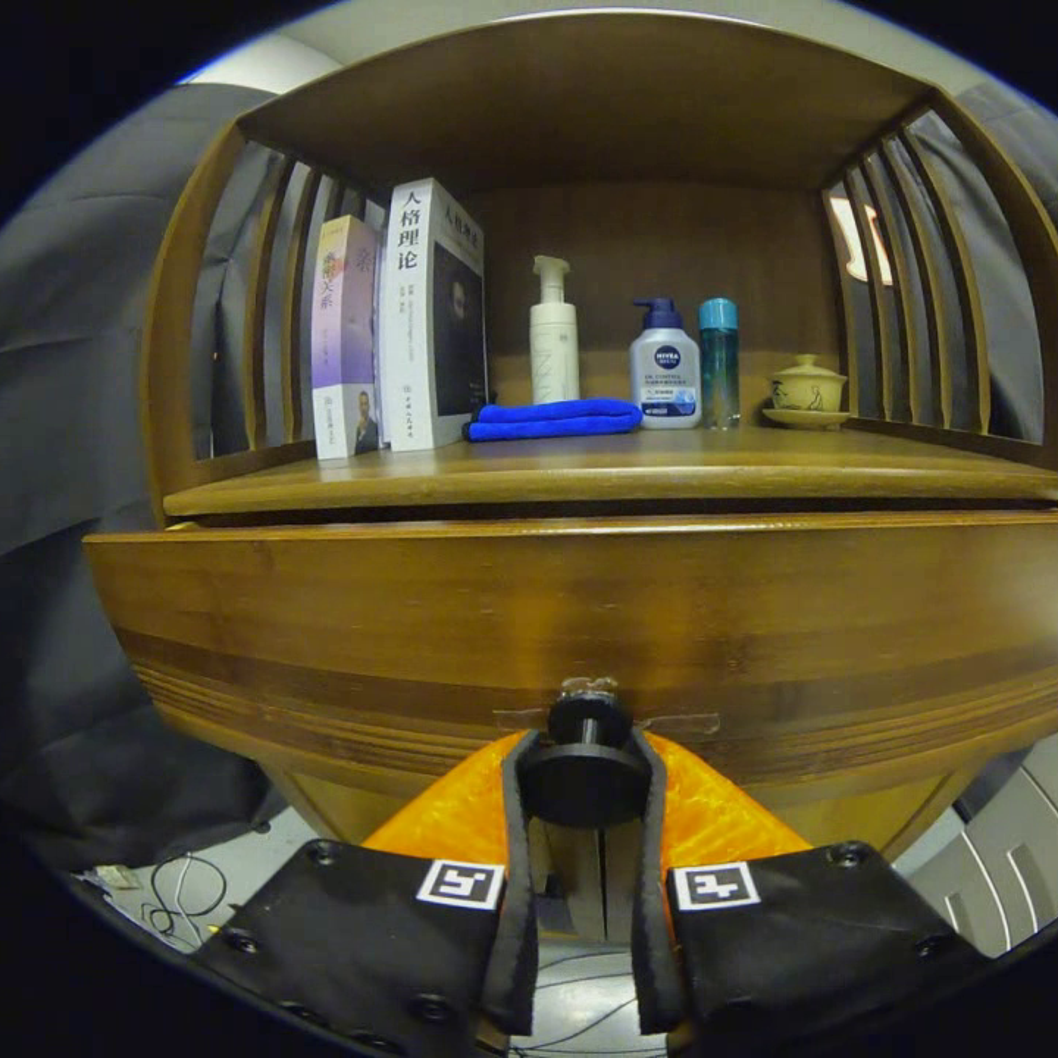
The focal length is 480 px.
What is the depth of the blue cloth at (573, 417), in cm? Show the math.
Actual span ≈ 13.3 cm
Endpoints: (468, 424), (641, 414)
Span in the image = √((641 - 468)² + (424 - 414)²) = 173 px
Depth = focal length · actual span / span in the image = 480 · 13.3 / 173 = 36.9 cm
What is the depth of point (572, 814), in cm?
11.1
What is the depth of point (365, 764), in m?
0.17
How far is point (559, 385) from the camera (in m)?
0.39
